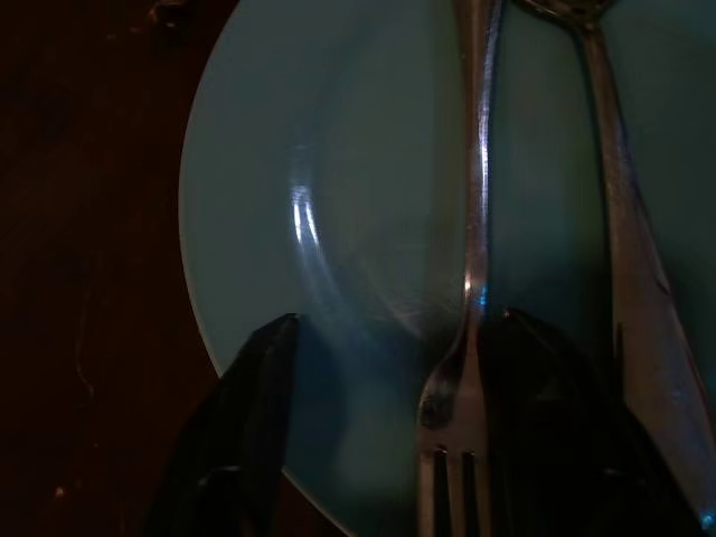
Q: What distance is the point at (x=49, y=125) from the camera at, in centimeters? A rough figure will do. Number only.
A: 16
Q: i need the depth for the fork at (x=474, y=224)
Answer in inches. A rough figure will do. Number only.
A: 4
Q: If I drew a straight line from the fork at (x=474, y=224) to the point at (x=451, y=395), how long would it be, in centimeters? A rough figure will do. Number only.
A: 4
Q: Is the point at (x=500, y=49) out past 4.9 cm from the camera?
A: yes
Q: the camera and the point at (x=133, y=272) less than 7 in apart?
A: yes
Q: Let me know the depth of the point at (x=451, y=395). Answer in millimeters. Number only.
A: 96
